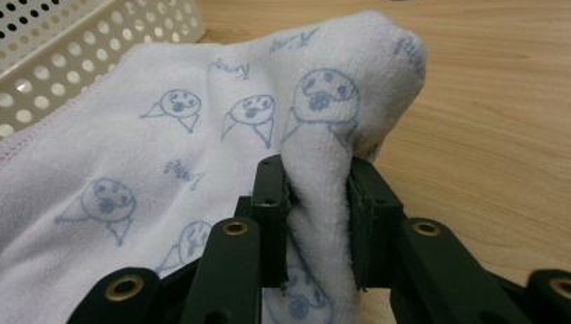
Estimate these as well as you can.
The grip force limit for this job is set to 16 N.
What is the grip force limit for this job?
16 N

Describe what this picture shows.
A black gripper is pinching a folded pale cloth printed with blue cartoon animal faces, with a cream basket full of round holes behind it on a wood-grain surface.

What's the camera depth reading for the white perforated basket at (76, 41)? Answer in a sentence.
The depth is 22.6cm.

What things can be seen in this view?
A patterned cloth, a perforated basket, a wood-grain surface and black gripper jaws.

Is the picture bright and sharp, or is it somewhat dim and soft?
Somewhat dim and soft

